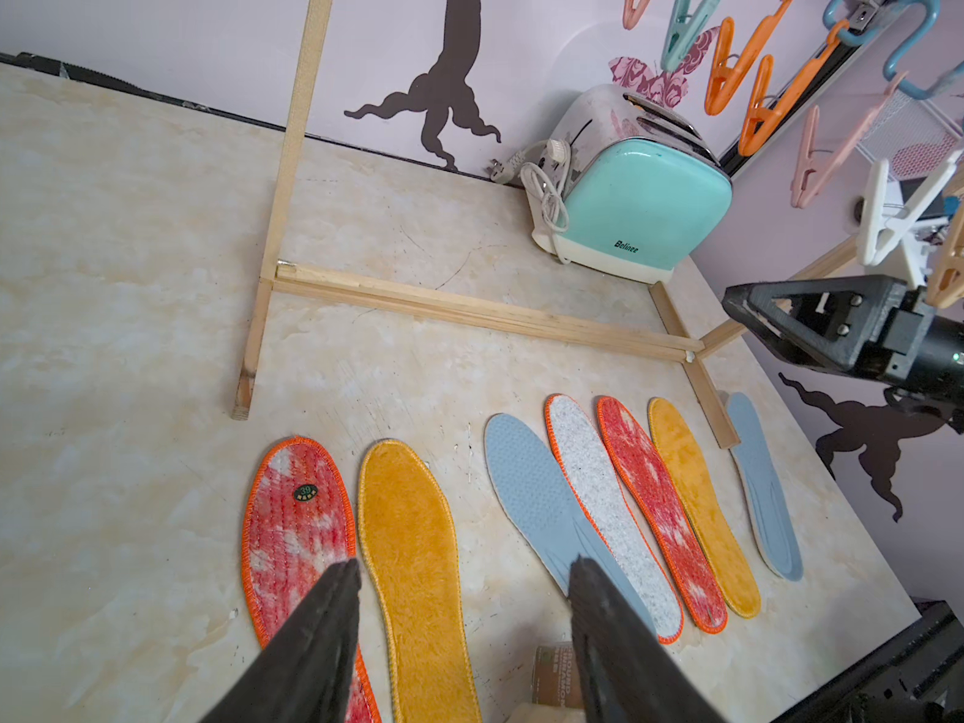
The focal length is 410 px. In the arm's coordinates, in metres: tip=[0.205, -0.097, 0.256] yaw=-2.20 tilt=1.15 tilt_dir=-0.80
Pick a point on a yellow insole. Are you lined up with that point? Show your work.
Yellow insole: at (406, 521)
Going straight down, the gripper lands at: (324, 651)
Error right in the image: about 0.048 m
Error up in the image: about 0.085 m
Image right, in the arm's axes = (cos(yaw), sin(yaw)) = (cos(-2.20), sin(-2.20)) = (-0.589, -0.808)
Image up, in the arm's axes = (-sin(yaw), cos(yaw)) = (0.808, -0.589)
Move = error right * image right + error up * image up = 0.048 * (-0.589, -0.808) + 0.085 * (0.808, -0.589) = (0.040, -0.089) m
Goal = tip + move = (0.205, -0.097) + (0.040, -0.089) = (0.245, -0.186) m
Distance to move = sqrt(0.040^2 + (-0.089)^2) = 0.098 m
Lined up (within 0.02 m)? 0.098 >= 0.02, so no
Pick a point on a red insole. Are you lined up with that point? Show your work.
Red insole: at (634, 455)
Going straight down, the gripper lands at: (324, 651)
Error right in the image: about 0.319 m
Error up in the image: about 0.185 m
Image right, in the arm's axes = (cos(yaw), sin(yaw)) = (cos(-2.20), sin(-2.20)) = (-0.589, -0.808)
Image up, in the arm's axes = (-sin(yaw), cos(yaw)) = (0.808, -0.589)
Move = error right * image right + error up * image up = 0.319 * (-0.589, -0.808) + 0.185 * (0.808, -0.589) = (-0.038, -0.367) m
Goal = tip + move = (0.205, -0.097) + (-0.038, -0.367) = (0.167, -0.464) m
Distance to move = sqrt((-0.038)^2 + (-0.367)^2) = 0.369 m
Lined up (within 0.02 m)? 0.369 >= 0.02, so no
